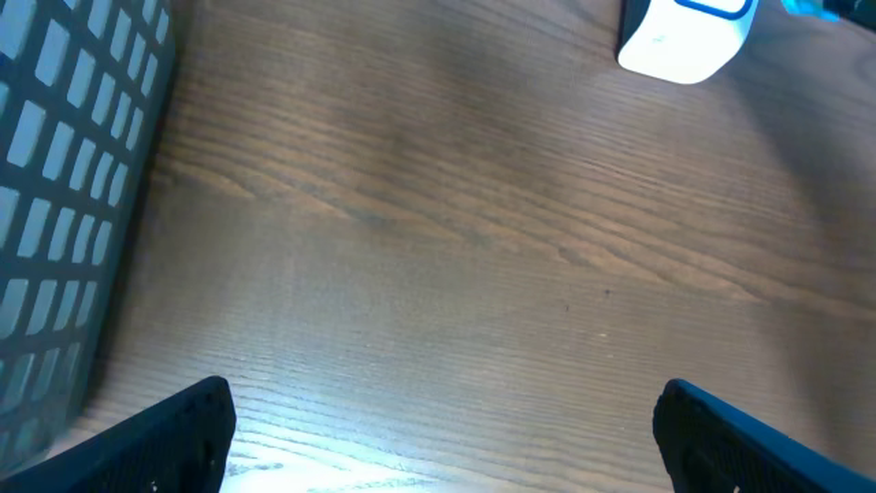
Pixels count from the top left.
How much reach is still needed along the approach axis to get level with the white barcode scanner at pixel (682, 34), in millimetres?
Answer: 326 mm
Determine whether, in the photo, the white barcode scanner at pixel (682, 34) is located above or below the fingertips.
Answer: above
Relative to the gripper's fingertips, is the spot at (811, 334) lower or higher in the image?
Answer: higher
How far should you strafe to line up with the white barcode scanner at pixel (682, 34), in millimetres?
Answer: 195 mm to the right
